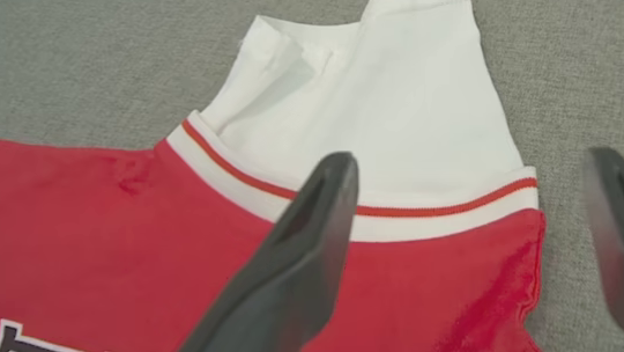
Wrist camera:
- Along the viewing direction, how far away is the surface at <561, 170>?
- about 19.4 cm
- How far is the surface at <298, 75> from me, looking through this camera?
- about 25.1 cm
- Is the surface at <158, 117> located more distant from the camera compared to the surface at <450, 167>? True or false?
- true
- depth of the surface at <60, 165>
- about 28.2 cm
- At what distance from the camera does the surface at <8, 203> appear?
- about 28.1 cm
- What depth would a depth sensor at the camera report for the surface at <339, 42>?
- about 25.9 cm
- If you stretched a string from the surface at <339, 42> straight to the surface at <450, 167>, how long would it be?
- about 8.9 cm
